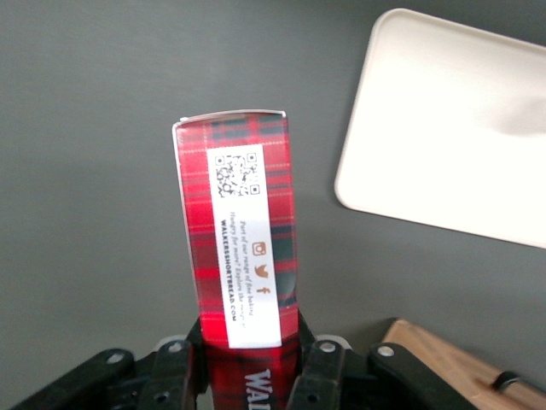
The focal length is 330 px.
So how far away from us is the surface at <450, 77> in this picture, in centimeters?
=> Approximately 44.9 centimeters.
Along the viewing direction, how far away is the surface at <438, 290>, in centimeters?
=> Estimated at 51.3 centimeters.
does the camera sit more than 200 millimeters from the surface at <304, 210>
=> Yes.
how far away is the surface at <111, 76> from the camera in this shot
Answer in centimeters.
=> Roughly 41.8 centimeters from the viewpoint.
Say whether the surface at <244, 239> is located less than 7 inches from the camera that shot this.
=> Yes.
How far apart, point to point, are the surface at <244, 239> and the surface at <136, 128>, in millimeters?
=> It comes to 385 millimeters.
